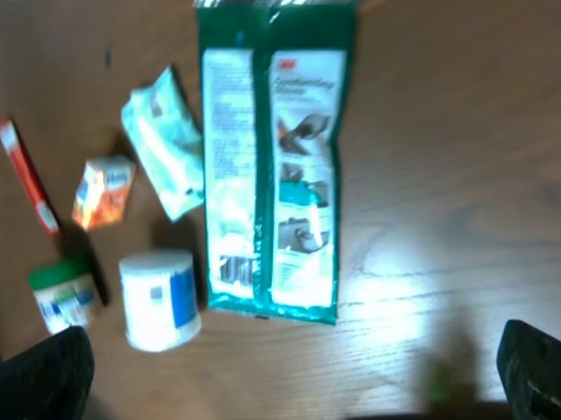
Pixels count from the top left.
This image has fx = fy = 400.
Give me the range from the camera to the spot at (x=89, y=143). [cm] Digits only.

47.5

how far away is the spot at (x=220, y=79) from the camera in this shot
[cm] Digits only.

37.3

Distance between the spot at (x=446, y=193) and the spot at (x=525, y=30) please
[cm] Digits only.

13.3

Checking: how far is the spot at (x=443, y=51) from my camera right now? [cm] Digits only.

31.1

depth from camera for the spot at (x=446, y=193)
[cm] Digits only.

33.5

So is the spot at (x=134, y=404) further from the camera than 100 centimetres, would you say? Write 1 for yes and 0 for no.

0

